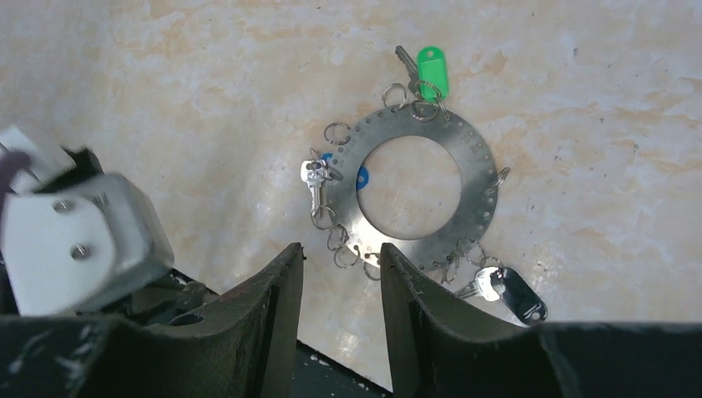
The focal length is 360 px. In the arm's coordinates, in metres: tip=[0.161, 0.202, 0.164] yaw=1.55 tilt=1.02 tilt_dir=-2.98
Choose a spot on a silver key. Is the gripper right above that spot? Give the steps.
Silver key: pixel (401, 53)
Going straight down, the gripper lands at: (396, 249)
Offset right in the picture ≈ 0.007 m
Offset up in the picture ≈ 0.166 m
Picture right, in the arm's axes = (cos(yaw), sin(yaw)) = (cos(1.55), sin(1.55)) = (0.021, 1.000)
Picture up, in the arm's axes = (-sin(yaw), cos(yaw)) = (-1.000, 0.021)
Move = offset right · picture right + offset up · picture up = 0.007 · (0.021, 1.000) + 0.166 · (-1.000, 0.021) = (-0.166, 0.010) m
Target = tip + move = (0.161, 0.202) + (-0.166, 0.010) = (-0.005, 0.212) m
Distance to move = √((-0.166)² + 0.010²) = 0.166 m
Lined up (within 0.02 m)? 0.166 ≥ 0.02, so no
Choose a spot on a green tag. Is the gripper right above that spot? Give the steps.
Green tag: pixel (430, 58)
Going straight down, the gripper lands at: (396, 249)
Offset right in the picture ≈ 0.031 m
Offset up in the picture ≈ 0.158 m
Picture right, in the arm's axes = (cos(yaw), sin(yaw)) = (cos(1.55), sin(1.55)) = (0.021, 1.000)
Picture up, in the arm's axes = (-sin(yaw), cos(yaw)) = (-1.000, 0.021)
Move = offset right · picture right + offset up · picture up = 0.031 · (0.021, 1.000) + 0.158 · (-1.000, 0.021) = (-0.157, 0.034) m
Target = tip + move = (0.161, 0.202) + (-0.157, 0.034) = (0.004, 0.236) m
Distance to move = √((-0.157)² + 0.034²) = 0.161 m
Lined up (within 0.02 m)? 0.161 ≥ 0.02, so no
